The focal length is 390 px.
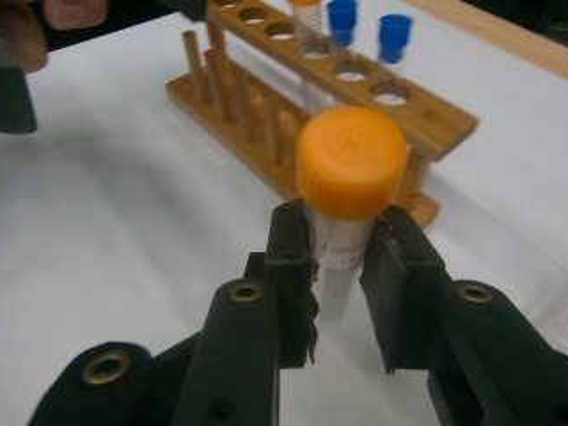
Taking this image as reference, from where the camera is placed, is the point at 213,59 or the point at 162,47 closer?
the point at 213,59

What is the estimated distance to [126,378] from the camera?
0.175 ft

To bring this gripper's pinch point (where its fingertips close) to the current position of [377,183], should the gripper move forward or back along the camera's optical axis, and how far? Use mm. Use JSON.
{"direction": "back", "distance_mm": 55}

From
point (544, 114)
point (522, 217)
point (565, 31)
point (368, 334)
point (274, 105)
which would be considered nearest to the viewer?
point (368, 334)

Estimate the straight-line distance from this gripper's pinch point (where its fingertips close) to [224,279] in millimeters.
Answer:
140

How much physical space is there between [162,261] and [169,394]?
0.640ft

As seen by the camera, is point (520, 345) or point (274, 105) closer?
point (520, 345)

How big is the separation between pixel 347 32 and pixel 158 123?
192 mm

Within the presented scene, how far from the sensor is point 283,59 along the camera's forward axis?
238 mm

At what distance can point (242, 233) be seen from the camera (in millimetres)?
259

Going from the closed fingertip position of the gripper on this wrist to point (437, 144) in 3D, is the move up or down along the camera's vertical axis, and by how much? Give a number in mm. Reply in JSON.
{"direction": "up", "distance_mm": 39}

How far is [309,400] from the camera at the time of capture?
0.640 feet

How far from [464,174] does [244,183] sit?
16.5 centimetres

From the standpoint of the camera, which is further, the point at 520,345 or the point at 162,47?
the point at 162,47

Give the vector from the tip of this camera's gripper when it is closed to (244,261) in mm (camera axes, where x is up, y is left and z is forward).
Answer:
(-24, 38, 134)

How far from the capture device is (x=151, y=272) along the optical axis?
243 mm

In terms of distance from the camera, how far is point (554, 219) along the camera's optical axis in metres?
0.257

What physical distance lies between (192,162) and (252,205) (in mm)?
65

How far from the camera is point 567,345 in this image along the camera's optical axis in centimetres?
19.2

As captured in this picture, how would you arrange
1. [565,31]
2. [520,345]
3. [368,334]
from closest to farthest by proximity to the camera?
[520,345]
[368,334]
[565,31]

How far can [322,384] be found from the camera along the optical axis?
19.9 centimetres

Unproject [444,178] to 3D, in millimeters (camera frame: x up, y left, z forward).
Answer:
(26, -120, 283)

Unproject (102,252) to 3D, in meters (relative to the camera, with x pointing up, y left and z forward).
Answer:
(-0.026, 0.117, 0.253)

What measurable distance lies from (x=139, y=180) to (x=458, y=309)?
0.881 feet

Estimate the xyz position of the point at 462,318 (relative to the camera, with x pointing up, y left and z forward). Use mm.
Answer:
(-17, -29, 61)

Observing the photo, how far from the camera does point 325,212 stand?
2.50 inches

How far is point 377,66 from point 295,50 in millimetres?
56
